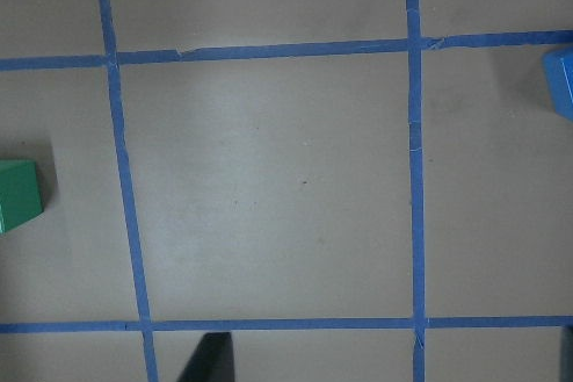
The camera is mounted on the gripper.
- the green block horizontal offset from tool tip: Left 0.287 meters
- the green block forward distance from tips along the gripper's pointing direction: 0.269 meters
